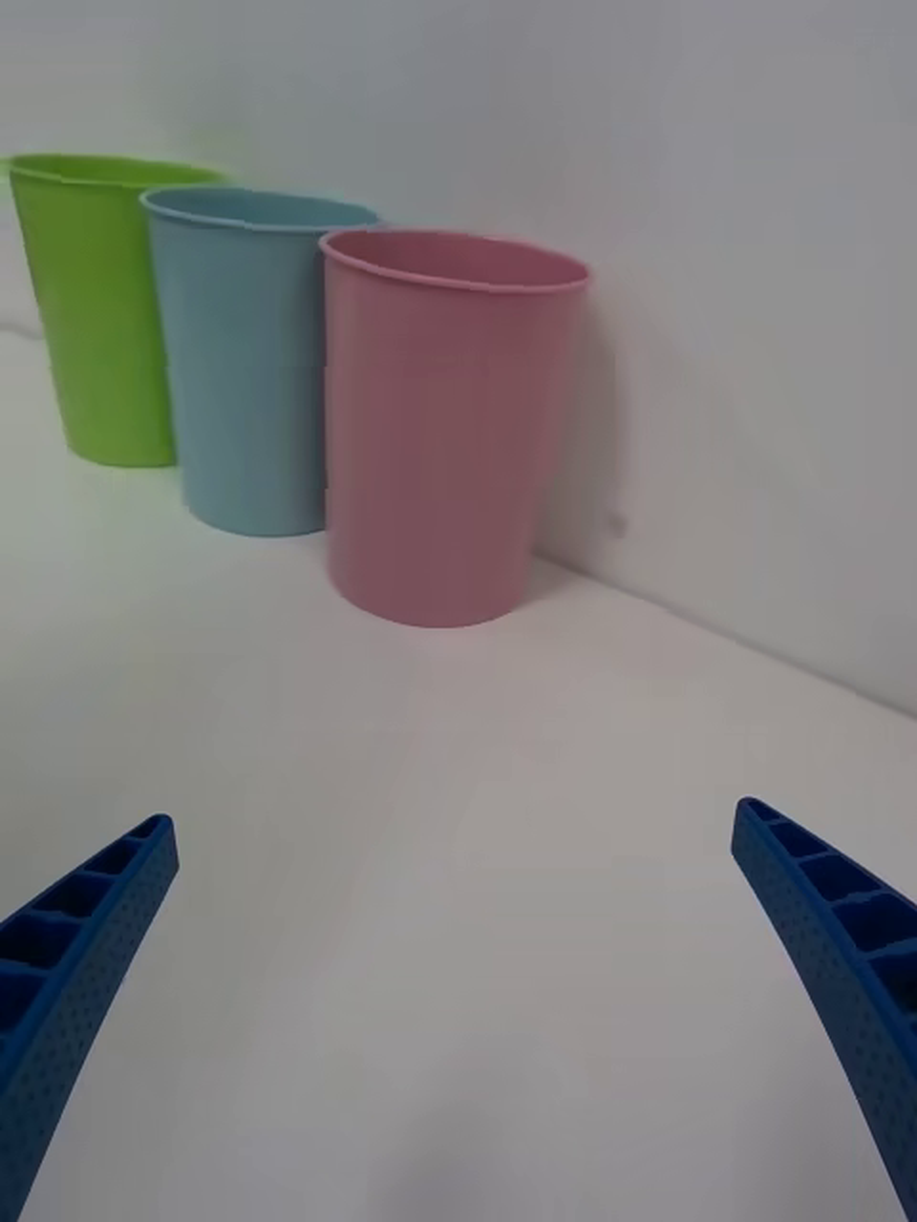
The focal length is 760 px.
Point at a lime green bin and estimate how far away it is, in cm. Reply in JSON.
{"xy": [86, 252], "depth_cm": 54.8}
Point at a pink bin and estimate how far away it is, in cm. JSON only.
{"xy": [447, 392], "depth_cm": 41.3}
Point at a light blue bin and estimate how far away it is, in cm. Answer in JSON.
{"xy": [239, 298], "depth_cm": 47.4}
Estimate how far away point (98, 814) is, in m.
0.35
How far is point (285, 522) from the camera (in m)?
0.58
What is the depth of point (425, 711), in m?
0.44
